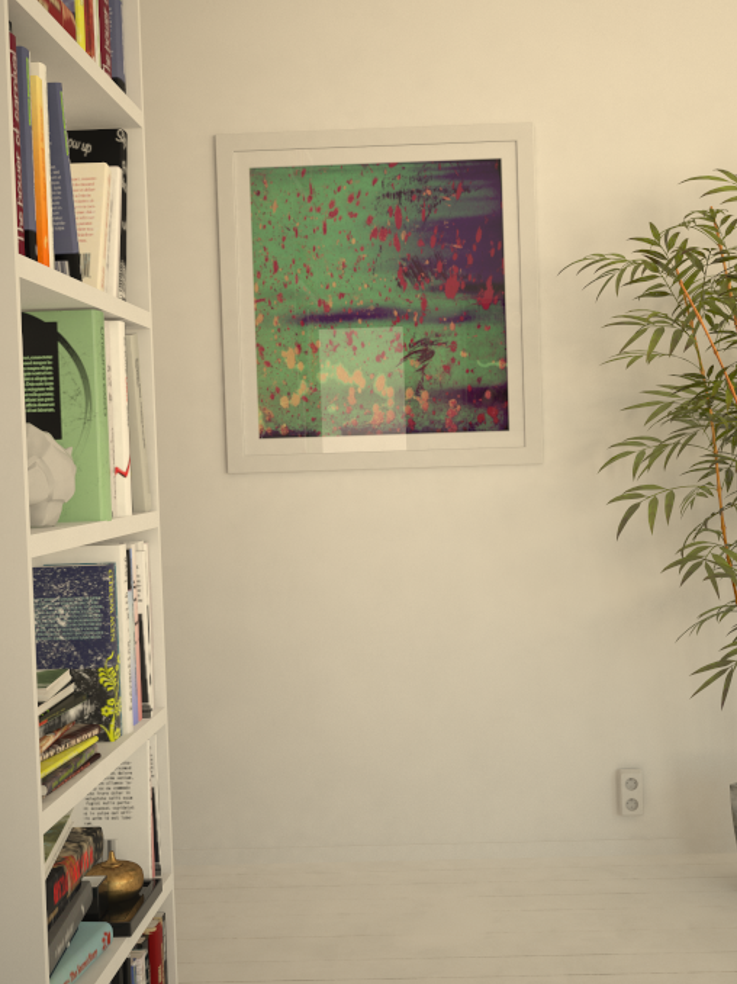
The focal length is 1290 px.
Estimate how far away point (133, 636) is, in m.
2.171
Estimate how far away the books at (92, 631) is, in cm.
212.7
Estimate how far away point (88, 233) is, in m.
2.068
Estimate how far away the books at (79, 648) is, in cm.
207.9
